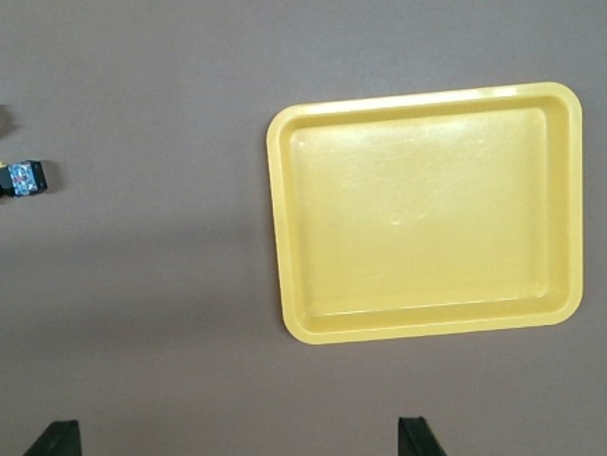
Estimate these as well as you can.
The depth of point (53, 204) is 60.5cm.
The image puts point (224, 424) at a depth of 64.9cm.
From the look of it, point (368, 212) is 61.6cm from the camera.
The direct distance between point (224, 424) and point (266, 426) works out to 5.1cm.
The distance of point (190, 241) from point (53, 204) is about 16.3cm.
The distance from the camera to point (266, 426) is 65.1cm.
